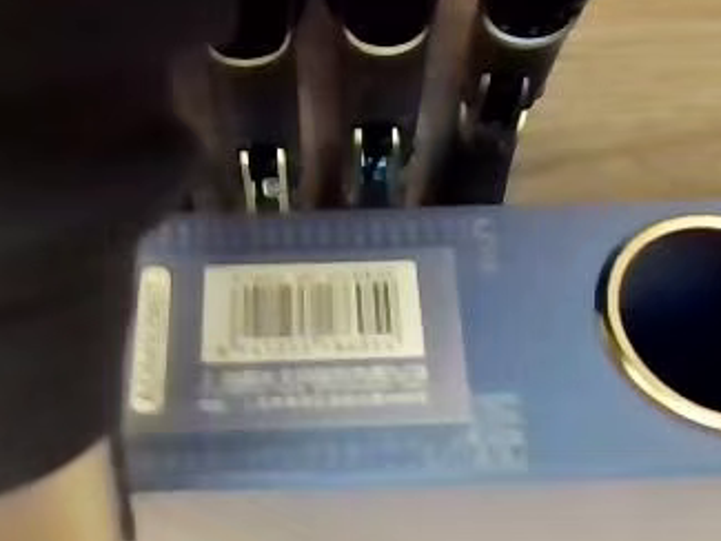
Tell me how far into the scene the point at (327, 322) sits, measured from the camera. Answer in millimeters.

around 97 mm

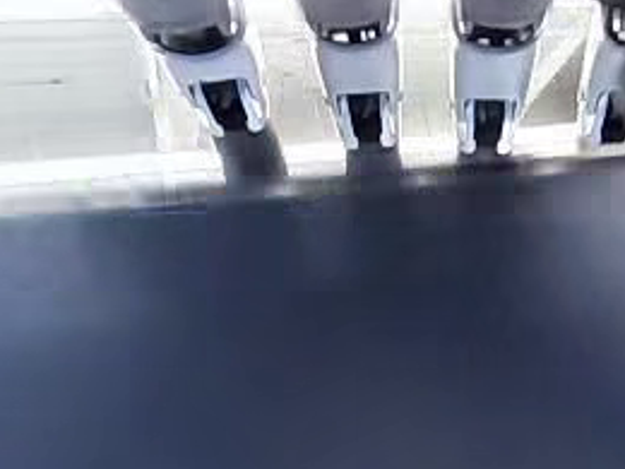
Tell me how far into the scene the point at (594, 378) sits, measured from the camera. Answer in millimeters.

around 100 mm

